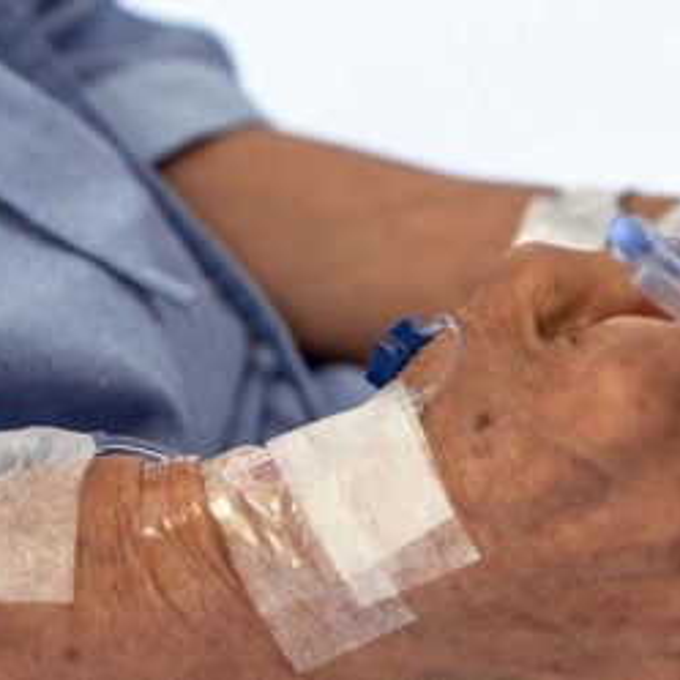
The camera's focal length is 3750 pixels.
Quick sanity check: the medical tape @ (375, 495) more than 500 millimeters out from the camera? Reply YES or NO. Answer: YES
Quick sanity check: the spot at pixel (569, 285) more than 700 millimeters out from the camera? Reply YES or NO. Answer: YES
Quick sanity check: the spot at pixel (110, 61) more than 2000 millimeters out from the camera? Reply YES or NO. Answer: NO
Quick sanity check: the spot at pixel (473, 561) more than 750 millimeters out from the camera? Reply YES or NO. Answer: YES
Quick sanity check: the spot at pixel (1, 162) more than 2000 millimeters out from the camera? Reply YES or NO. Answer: NO
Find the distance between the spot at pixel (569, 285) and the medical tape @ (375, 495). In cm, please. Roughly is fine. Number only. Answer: 9
